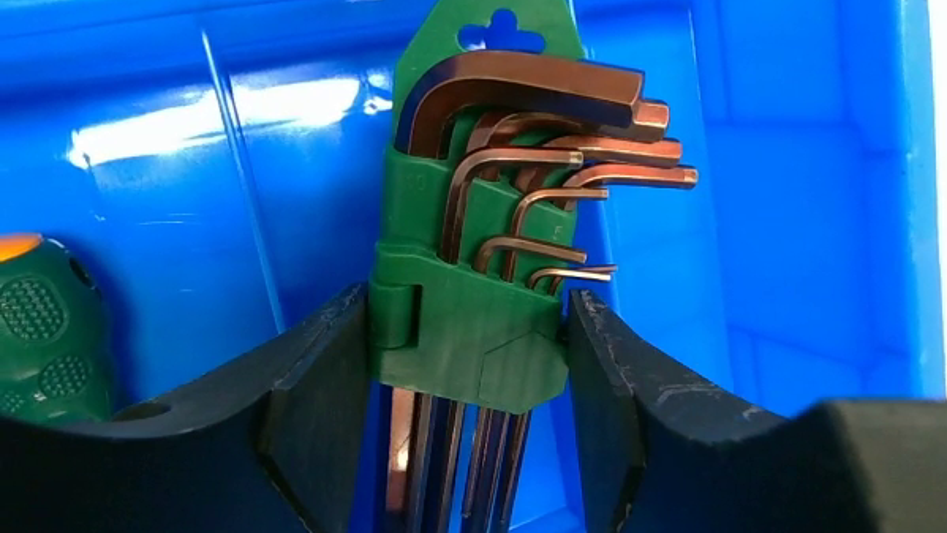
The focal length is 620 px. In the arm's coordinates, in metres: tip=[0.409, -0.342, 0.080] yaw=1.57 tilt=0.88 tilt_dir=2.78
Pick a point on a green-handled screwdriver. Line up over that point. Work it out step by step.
Green-handled screwdriver: pixel (54, 320)
Going straight down, the gripper lands at: (471, 302)
Offset right in the picture ≈ -0.093 m
Offset up in the picture ≈ -0.004 m
Picture right, in the arm's axes = (cos(yaw), sin(yaw)) = (cos(1.57), sin(1.57)) = (0.001, 1.000)
Picture up, in the arm's axes = (-sin(yaw), cos(yaw)) = (-1.000, 0.001)
Move = offset right · picture right + offset up · picture up = -0.093 · (0.001, 1.000) + (-0.004) · (-1.000, 0.001) = (0.004, -0.093) m
Goal = tip + move = (0.409, -0.342) + (0.004, -0.093) = (0.413, -0.435) m
Length of the move = √(0.004² + (-0.093)²) = 0.093 m
Lined up before moving (within 0.02 m)? 0.093 ≥ 0.02, so no
